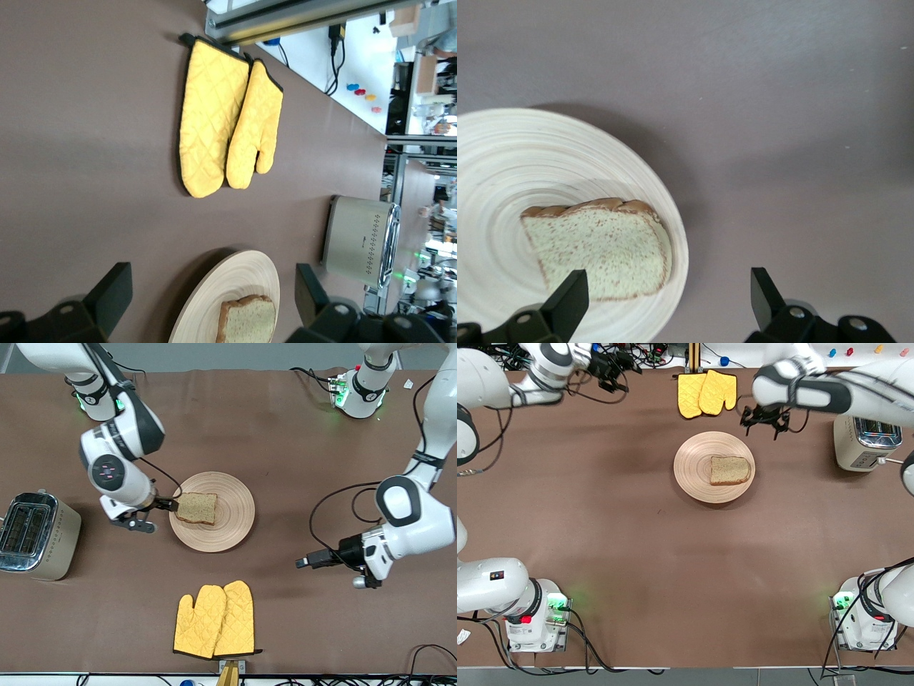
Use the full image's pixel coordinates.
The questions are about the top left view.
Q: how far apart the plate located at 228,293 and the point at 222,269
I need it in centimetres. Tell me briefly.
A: The Euclidean distance from the plate located at 228,293 to the point at 222,269 measures 8.5cm.
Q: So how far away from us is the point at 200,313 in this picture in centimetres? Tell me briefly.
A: Relative to the camera, the point at 200,313 sits at a depth of 45.5cm.
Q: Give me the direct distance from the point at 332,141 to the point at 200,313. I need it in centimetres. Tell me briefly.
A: distance from the point at 332,141 to the point at 200,313 is roughly 62.8cm
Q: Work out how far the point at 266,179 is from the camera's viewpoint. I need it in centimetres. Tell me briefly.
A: The point at 266,179 appears at a camera distance of 59.1cm.
